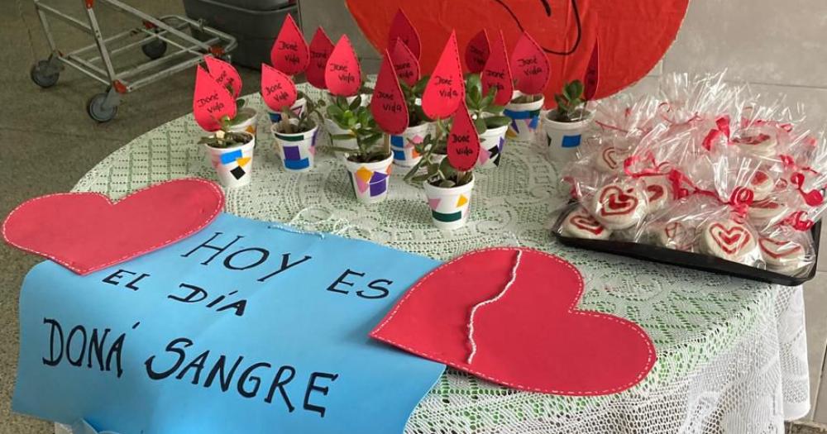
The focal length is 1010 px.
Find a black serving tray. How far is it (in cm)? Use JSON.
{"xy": [685, 256], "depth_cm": 118.8}
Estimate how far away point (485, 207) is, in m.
1.339
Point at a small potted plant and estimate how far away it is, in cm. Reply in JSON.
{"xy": [442, 180], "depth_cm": 128.0}
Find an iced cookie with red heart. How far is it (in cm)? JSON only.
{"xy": [728, 240], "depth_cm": 118.3}
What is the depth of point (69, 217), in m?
1.315
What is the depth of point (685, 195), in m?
1.244
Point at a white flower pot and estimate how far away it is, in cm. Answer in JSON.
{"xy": [449, 205], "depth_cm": 127.2}
